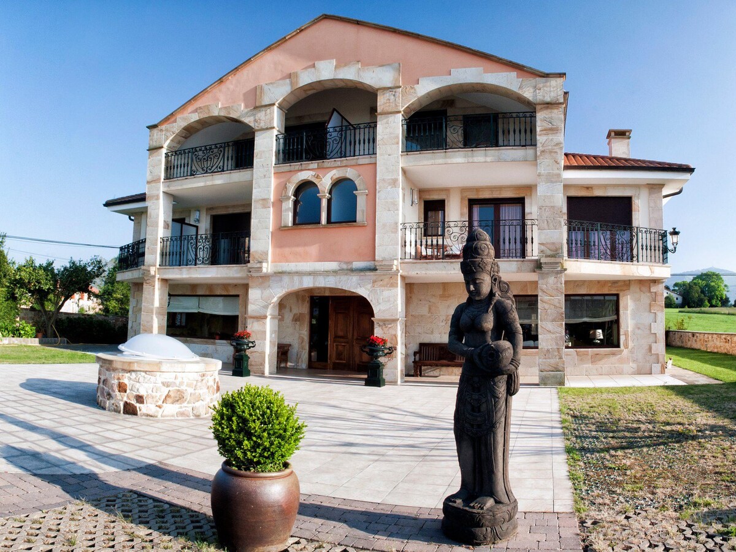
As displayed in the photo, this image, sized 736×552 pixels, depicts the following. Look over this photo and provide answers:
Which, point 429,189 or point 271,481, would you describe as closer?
point 271,481

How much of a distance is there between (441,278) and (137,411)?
8.26 m

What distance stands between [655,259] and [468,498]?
1276 centimetres

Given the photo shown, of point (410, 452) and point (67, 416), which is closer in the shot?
point (410, 452)

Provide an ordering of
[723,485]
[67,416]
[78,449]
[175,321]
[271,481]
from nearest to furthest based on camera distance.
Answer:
[271,481]
[723,485]
[78,449]
[67,416]
[175,321]

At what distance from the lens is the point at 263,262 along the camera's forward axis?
14.2 m

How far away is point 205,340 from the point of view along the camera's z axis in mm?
17797

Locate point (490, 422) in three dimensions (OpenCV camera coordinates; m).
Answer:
(0.93, 1.12, 3.92)

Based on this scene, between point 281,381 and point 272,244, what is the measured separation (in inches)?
150

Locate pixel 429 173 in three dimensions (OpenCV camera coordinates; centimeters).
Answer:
(164, -276, 1380)

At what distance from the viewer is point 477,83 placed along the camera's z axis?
13031 mm

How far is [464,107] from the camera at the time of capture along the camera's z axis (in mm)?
15117

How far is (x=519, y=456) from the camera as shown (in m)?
6.15

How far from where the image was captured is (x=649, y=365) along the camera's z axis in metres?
14.2

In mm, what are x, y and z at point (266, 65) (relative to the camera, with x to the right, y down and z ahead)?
(-2962, -6147, 14984)

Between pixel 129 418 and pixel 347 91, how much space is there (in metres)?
11.8

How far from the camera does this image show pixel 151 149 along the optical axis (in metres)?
16.5

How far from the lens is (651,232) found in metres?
14.4

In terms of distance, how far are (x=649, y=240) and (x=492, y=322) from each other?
12.5 m

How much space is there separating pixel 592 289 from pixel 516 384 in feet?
38.6

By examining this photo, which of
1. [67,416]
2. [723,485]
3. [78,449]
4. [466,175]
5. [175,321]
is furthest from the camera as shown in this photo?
[175,321]

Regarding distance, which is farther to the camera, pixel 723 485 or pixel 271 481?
pixel 723 485

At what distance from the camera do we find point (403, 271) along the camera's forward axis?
1308 centimetres
